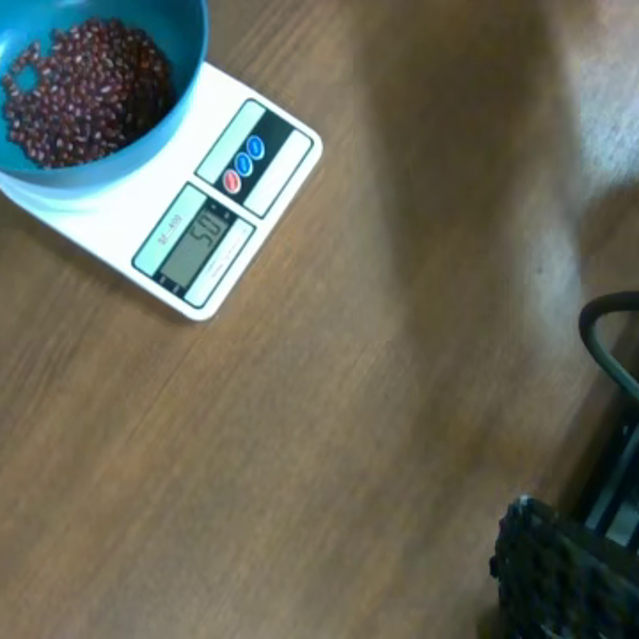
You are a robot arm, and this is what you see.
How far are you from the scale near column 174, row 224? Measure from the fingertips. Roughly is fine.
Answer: ~302 mm
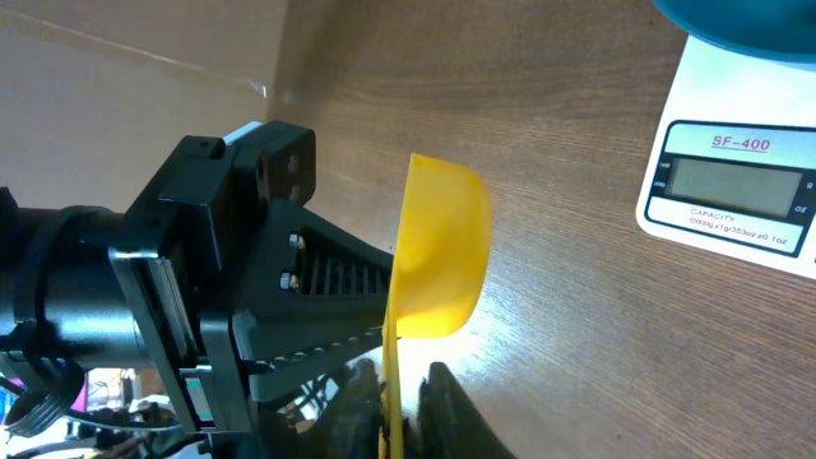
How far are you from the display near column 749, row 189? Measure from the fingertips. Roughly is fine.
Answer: ~201 mm
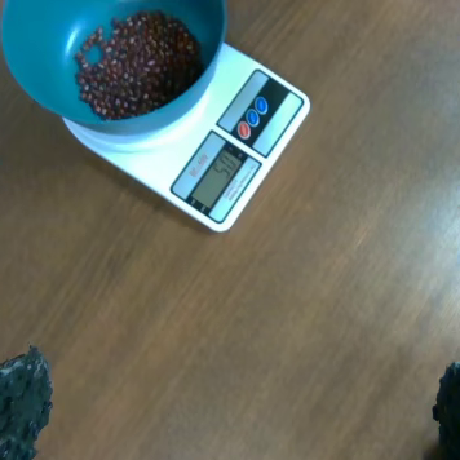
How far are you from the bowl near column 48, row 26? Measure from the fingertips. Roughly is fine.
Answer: ~369 mm
